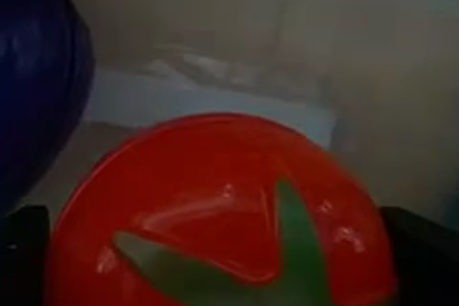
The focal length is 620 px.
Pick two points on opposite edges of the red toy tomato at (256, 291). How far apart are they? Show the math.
Real size ≈ 5.0 cm
Edge pixels: (46, 291), (393, 291)
Size in the image = 393 - 46 = 347 px
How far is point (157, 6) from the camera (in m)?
0.139
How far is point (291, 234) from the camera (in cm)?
8.2
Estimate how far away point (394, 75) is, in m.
0.151
